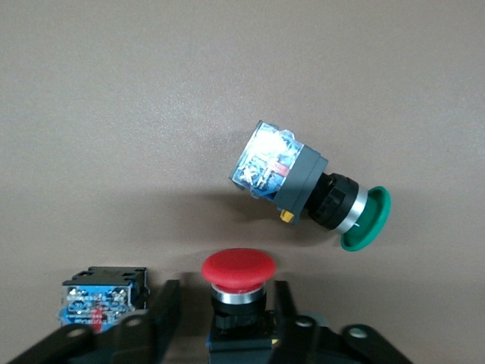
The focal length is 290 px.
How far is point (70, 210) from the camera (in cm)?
16.9
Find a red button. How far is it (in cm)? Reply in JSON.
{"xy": [238, 271], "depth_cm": 14.7}
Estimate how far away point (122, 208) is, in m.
0.170
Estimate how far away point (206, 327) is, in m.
0.177
